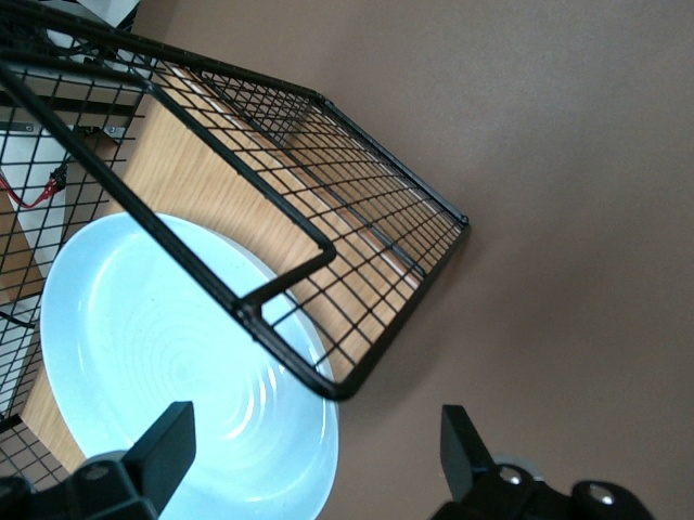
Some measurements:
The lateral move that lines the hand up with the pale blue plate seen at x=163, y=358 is 9.2 cm to the left.
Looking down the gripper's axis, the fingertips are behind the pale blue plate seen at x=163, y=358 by 6.8 cm.
